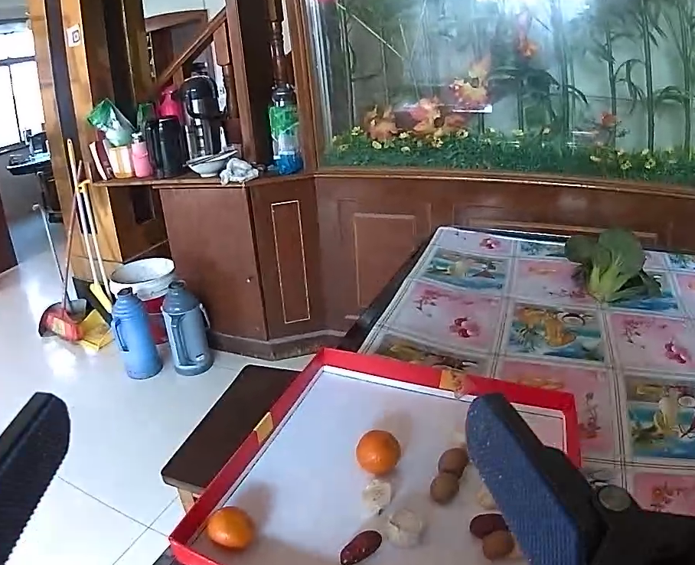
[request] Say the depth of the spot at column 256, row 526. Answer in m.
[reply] 0.300 meters
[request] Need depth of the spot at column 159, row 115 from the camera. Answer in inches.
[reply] 65.6 inches
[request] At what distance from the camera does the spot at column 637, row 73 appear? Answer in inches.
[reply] 47.1 inches
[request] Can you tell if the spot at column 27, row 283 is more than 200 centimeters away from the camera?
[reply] yes
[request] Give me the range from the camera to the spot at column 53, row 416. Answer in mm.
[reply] 83 millimeters
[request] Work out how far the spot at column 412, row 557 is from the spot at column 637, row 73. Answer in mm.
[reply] 1533 millimeters
